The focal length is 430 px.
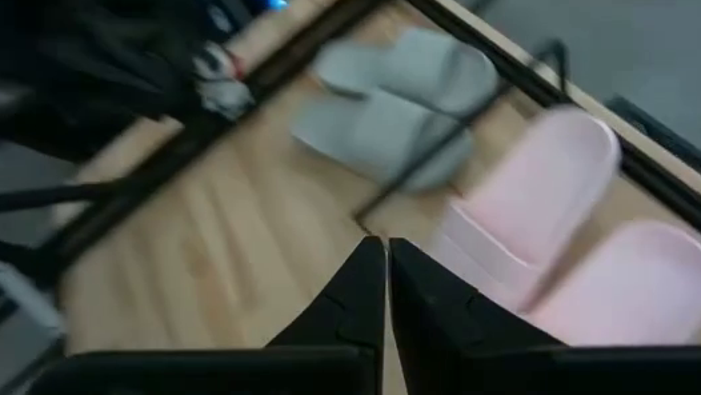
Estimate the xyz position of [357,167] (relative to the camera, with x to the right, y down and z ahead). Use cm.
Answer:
(0.9, -3.7, 52.9)

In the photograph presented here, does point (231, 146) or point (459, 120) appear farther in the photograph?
point (231, 146)

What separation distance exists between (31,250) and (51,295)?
81mm

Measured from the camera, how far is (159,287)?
629 millimetres

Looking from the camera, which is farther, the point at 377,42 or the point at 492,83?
the point at 377,42

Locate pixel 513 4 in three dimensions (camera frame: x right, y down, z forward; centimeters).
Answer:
(59.2, -69.9, 154.0)

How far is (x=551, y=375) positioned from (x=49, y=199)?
74.7 centimetres

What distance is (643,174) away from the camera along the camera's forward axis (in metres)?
0.381

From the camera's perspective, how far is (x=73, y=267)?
2.389 ft

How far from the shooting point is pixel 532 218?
0.357 metres

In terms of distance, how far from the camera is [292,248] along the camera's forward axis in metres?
0.558

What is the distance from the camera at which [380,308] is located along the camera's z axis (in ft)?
0.229

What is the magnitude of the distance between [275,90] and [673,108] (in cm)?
110.1

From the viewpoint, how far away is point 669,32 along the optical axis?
1.239 metres

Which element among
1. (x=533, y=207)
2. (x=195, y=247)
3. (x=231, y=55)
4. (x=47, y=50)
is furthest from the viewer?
(x=231, y=55)

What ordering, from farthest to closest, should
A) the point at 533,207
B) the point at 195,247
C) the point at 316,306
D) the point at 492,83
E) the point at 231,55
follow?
the point at 231,55, the point at 195,247, the point at 492,83, the point at 533,207, the point at 316,306

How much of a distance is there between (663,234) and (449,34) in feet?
1.229

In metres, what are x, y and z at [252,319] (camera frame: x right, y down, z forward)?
(-0.121, 0.150, 0.541)

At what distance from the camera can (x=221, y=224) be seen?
62.6 cm

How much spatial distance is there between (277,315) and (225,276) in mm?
104

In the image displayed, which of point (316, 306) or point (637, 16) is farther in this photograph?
point (637, 16)

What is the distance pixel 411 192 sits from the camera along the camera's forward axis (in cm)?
51.5

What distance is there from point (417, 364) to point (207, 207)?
24.26 inches
